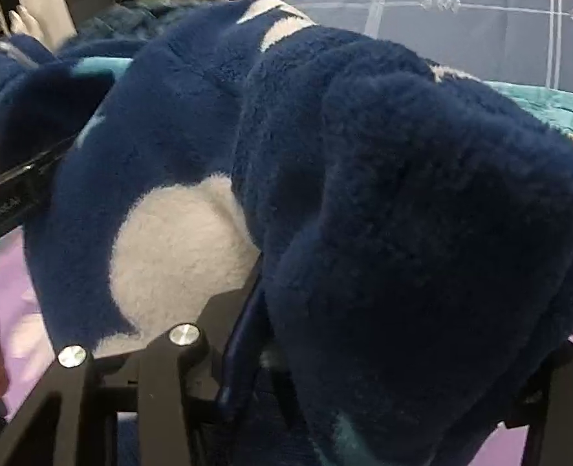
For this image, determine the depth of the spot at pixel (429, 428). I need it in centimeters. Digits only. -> 6.6
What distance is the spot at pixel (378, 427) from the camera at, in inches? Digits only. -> 2.7
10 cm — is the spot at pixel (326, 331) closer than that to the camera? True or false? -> true
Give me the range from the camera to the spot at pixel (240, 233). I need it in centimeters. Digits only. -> 11.3
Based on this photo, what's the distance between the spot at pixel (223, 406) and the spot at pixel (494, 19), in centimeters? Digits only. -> 63.5
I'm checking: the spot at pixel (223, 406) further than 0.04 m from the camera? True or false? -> true
